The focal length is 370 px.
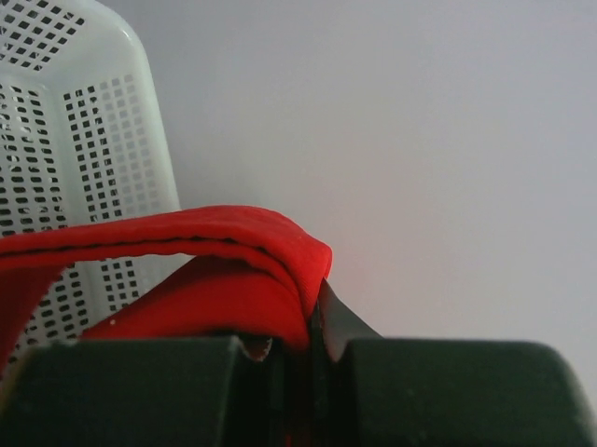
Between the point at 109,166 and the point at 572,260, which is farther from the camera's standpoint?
the point at 109,166

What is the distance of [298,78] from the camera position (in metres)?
0.368

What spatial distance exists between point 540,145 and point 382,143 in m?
0.130

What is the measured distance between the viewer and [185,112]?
0.420 metres

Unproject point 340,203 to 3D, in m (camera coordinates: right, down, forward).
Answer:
(0.038, -0.024, 0.363)

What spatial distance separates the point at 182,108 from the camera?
0.421 metres

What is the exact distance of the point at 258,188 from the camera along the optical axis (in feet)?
1.293

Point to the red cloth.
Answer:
(187, 270)

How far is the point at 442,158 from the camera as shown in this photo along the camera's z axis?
326 mm

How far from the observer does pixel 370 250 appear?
14.04 inches

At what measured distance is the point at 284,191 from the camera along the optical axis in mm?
383

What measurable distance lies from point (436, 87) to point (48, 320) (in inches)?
16.18

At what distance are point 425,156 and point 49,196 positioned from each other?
35.8 centimetres

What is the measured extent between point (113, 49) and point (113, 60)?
0.010 meters

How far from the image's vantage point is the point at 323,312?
0.311 feet

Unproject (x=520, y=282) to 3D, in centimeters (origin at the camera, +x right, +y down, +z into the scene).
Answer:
(18.8, 4.8, 31.2)

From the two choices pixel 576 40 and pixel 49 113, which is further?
pixel 49 113

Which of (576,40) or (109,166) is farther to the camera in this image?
(109,166)
